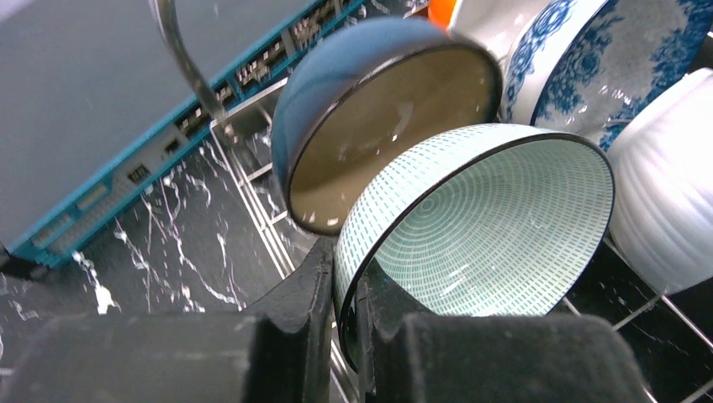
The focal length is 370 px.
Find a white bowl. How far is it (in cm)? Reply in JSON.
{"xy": [659, 151], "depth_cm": 14.8}
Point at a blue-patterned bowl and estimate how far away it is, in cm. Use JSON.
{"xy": [604, 50], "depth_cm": 22.3}
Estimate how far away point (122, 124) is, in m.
0.298
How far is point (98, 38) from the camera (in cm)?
35.3
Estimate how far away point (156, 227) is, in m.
0.298
